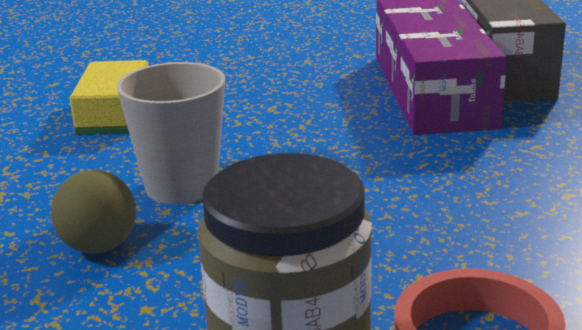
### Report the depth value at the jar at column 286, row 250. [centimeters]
40 cm

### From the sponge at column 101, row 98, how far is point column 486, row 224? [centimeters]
35 cm

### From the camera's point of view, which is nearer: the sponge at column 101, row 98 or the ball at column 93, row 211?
The ball

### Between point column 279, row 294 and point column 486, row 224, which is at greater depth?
Point column 486, row 224

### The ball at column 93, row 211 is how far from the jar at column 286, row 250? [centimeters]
23 cm

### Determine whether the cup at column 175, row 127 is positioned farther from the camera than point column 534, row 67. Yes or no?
No

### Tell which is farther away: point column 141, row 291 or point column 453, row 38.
Point column 453, row 38

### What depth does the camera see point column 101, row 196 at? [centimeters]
60 cm

